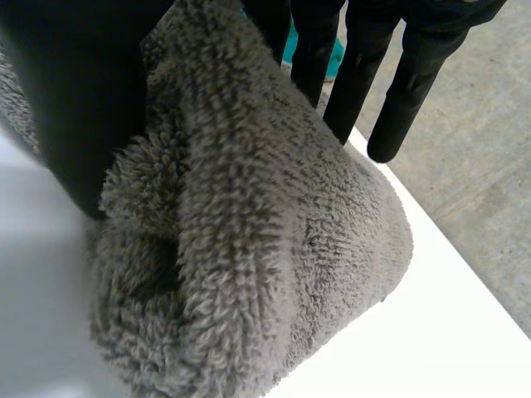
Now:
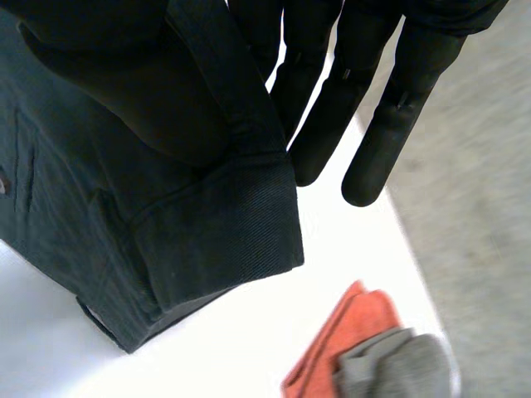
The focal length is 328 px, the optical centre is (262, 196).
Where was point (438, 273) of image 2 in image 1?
out of view
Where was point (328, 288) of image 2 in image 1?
out of view
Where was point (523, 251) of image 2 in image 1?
out of view
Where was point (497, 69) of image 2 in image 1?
out of view
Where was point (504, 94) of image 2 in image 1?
out of view
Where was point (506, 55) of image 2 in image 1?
out of view
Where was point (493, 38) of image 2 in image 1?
out of view
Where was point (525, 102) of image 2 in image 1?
out of view
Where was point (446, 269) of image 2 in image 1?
out of view
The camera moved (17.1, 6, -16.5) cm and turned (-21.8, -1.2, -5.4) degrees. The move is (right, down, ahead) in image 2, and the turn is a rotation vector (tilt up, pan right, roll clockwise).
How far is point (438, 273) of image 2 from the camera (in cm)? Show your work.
In image 1: out of view, so can't triangulate
Depth ≈ 65.9 cm
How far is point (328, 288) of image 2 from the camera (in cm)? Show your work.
In image 1: out of view, so can't triangulate
Depth ≈ 48.1 cm
